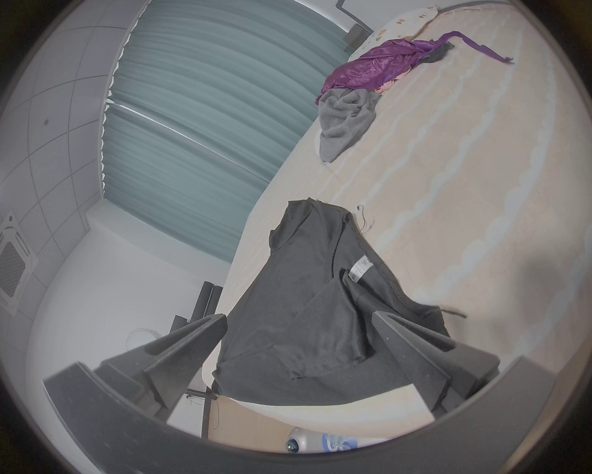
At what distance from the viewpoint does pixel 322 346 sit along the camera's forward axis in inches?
5.97

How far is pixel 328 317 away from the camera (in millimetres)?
165

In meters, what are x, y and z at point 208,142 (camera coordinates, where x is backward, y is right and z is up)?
(-1.406, -0.915, 0.988)

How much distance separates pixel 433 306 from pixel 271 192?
1.08 m

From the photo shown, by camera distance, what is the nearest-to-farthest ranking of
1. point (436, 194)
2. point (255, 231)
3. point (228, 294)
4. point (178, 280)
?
1. point (436, 194)
2. point (228, 294)
3. point (255, 231)
4. point (178, 280)

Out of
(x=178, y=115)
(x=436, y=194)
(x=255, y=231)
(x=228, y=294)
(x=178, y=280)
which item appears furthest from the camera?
(x=178, y=280)

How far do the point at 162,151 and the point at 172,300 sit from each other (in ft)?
6.34

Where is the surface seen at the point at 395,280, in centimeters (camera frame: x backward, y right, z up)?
(-13.1, 9.3, -4.0)

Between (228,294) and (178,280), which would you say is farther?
(178,280)

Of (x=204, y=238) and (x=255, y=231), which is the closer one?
(x=255, y=231)

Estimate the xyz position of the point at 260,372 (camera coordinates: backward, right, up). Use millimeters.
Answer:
(-221, -62, -233)

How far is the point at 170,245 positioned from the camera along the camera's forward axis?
2.11 m

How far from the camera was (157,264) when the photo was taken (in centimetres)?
187.9

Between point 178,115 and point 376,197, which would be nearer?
point 376,197

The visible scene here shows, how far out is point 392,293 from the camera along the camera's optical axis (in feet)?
0.41

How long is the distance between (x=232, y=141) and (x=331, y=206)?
1.64 metres

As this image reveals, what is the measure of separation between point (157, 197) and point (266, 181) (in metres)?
1.58

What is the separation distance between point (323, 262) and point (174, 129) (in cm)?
204.5

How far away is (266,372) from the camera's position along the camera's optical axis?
0.21 metres

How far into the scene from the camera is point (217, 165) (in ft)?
5.26

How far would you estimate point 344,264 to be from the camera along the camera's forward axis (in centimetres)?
20.1

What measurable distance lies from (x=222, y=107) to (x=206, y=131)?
291 mm

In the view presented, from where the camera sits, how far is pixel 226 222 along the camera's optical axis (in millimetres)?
2155
